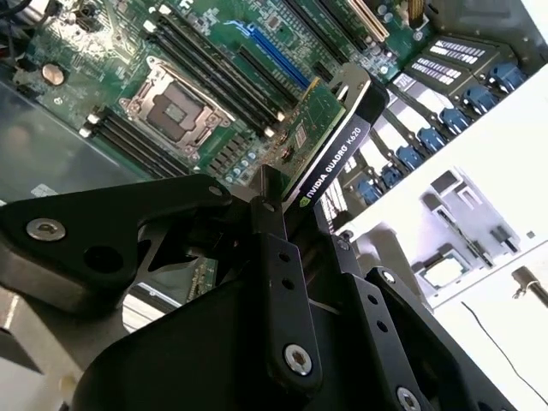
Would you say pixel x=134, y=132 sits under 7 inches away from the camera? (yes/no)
No

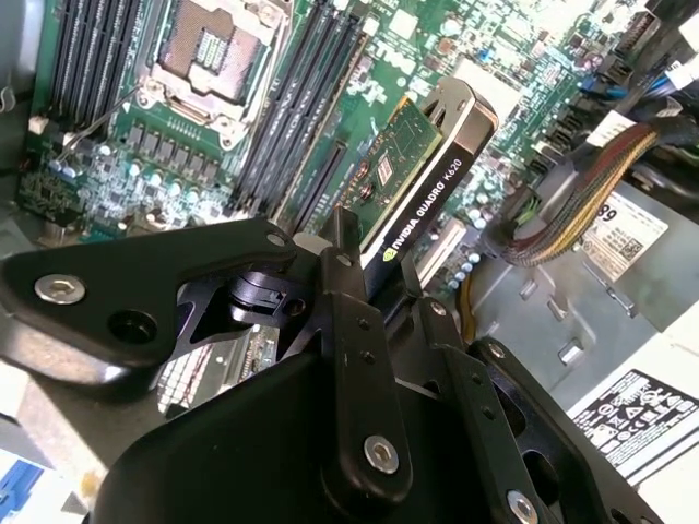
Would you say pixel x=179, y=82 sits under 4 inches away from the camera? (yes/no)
No

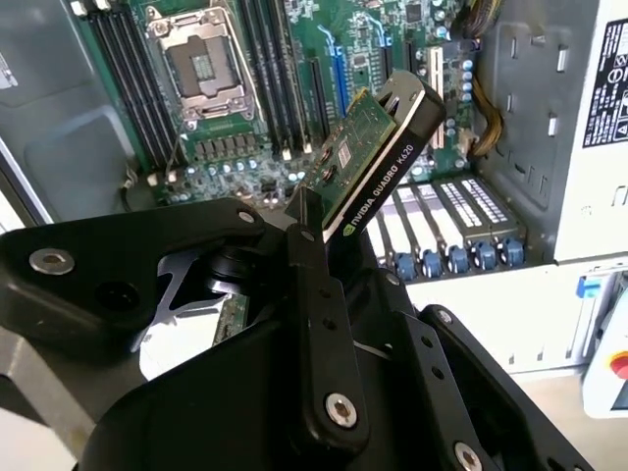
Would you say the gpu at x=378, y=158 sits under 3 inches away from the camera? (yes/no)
No

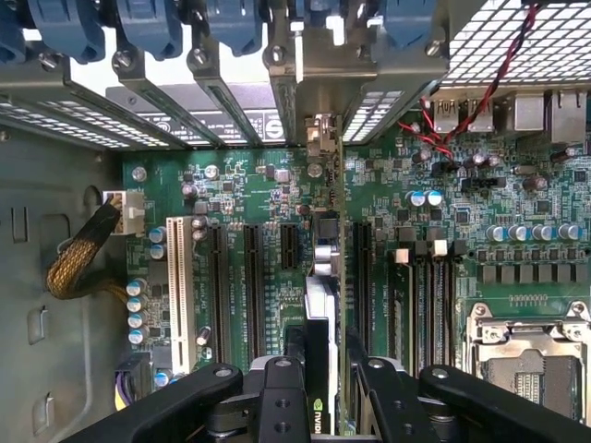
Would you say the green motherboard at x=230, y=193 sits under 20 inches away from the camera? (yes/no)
Yes

